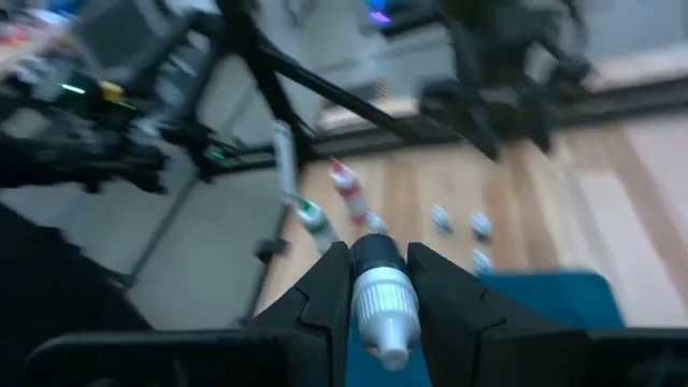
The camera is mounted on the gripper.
Taking depth into account, what's the distance between point (x=606, y=69) and point (x=364, y=45)? Measure in m.

Roughly 2.665 meters.

distance from point (x=617, y=122) to point (x=664, y=51)? Measure in m.

About 0.205 meters apart.

Which of these is closer to the viewer: point (x=664, y=51) or point (x=52, y=208)?

Point (x=664, y=51) is closest.

Work out which of point (x=606, y=69) and point (x=617, y=122) is closer to the camera.

Closer: point (x=617, y=122)

